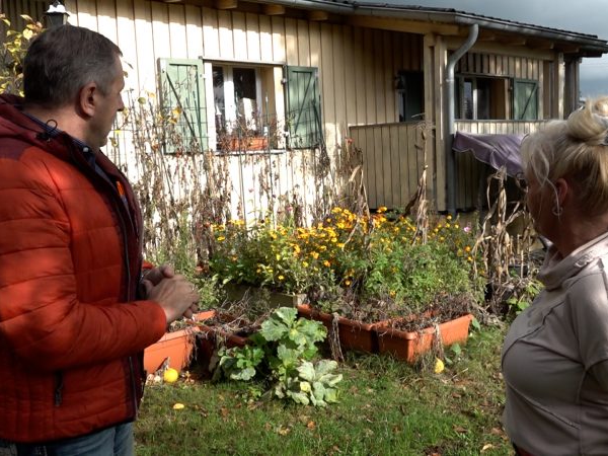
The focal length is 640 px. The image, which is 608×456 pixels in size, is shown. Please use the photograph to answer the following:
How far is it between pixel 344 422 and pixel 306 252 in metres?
1.98

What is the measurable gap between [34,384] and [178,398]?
2.96 meters

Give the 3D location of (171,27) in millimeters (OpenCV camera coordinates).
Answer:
(-1568, -2372, 7611)

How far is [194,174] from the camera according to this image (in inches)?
283

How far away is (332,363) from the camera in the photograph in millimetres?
4449

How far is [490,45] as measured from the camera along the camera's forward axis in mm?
9897

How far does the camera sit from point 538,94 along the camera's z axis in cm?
1207

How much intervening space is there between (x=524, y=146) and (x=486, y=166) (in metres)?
8.20

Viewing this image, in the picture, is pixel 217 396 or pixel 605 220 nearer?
pixel 605 220

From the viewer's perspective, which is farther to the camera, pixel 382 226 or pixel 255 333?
pixel 382 226

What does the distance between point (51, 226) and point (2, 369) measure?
397mm

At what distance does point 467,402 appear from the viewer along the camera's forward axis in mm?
4270

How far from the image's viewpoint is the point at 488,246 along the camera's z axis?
240 inches

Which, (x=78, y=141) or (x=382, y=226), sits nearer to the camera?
(x=78, y=141)

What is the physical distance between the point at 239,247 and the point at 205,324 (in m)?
1.29

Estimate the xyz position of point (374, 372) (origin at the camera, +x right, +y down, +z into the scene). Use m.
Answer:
(0.52, 1.07, 4.74)

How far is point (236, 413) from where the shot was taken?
4.12m

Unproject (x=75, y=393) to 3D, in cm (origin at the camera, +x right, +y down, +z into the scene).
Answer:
(-56, 40, 157)

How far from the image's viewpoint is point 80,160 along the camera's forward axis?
1.56 m

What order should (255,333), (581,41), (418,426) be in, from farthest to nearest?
1. (581,41)
2. (255,333)
3. (418,426)

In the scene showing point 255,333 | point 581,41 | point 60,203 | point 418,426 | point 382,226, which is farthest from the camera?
point 581,41

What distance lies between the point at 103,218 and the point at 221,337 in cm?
341

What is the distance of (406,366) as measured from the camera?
4.74 meters
